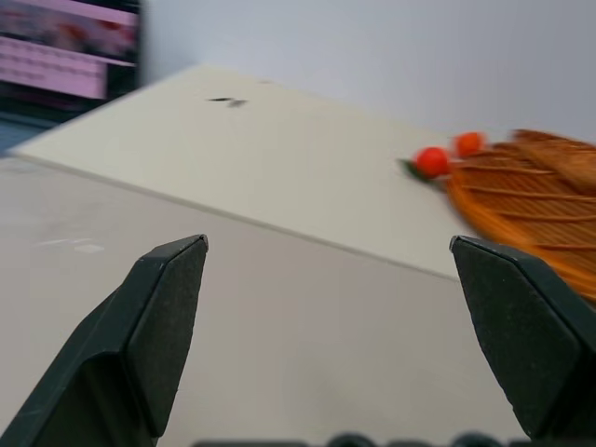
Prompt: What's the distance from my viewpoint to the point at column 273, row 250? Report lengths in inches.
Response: The depth of the point at column 273, row 250 is 10.7 inches.

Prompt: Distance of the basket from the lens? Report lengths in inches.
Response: Seen from the camera, the basket lies at a depth of 12.7 inches.

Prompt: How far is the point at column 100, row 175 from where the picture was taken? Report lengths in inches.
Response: The camera is separated from the point at column 100, row 175 by 11.9 inches.

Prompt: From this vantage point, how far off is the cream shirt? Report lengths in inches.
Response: There isn't a cream shirt in this view.

